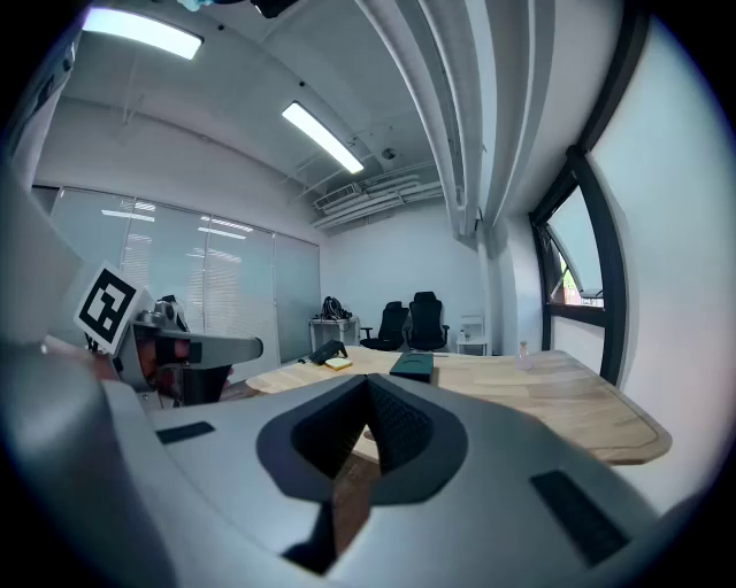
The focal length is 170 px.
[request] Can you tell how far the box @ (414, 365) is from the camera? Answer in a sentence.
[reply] The estimated depth of the box @ (414, 365) from the camera is 25.9 inches.
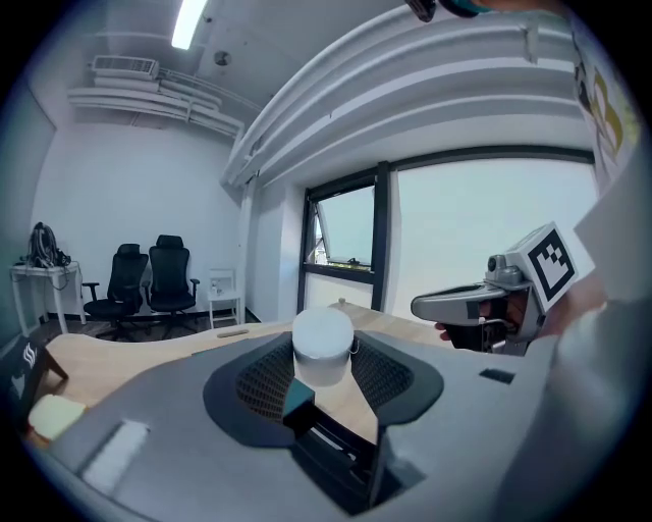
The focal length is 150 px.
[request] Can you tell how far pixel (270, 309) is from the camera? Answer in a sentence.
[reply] The estimated depth of pixel (270, 309) from the camera is 67.7 inches.
